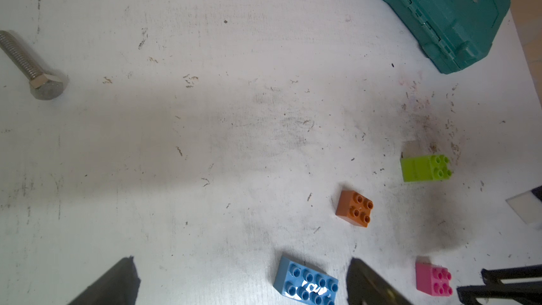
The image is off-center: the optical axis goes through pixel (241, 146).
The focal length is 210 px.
With x right, y down, z forward as the camera axes, give the position of the metal bolt relative to the gripper's fingertips in mm.
Answer:
(-172, -104, 92)
